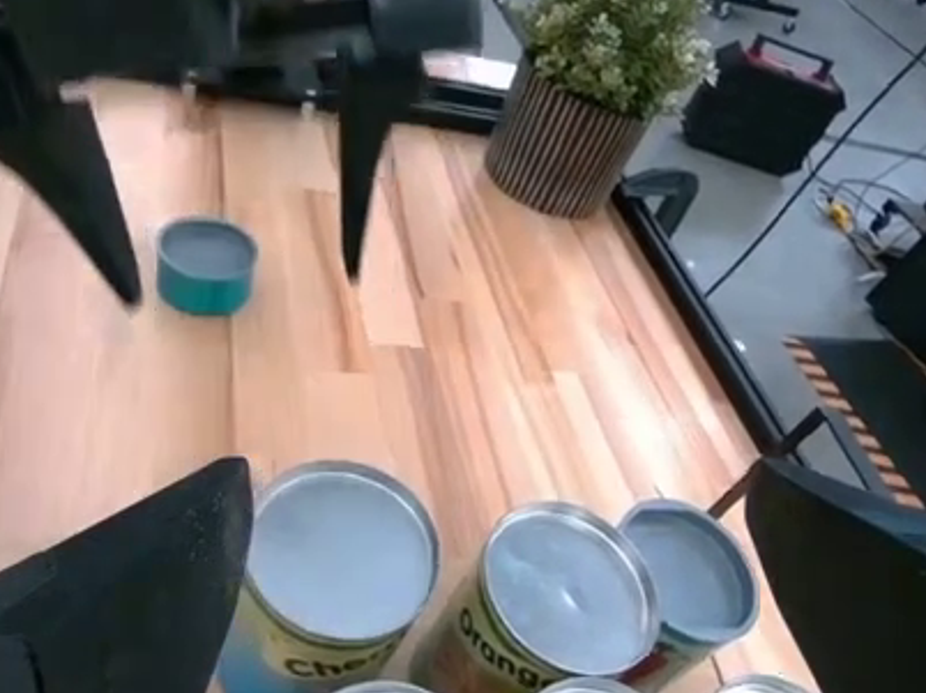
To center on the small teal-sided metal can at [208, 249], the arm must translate left.
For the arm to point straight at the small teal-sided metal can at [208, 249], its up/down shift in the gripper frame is 5 centimetres down.
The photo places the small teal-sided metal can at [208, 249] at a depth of 50 centimetres.
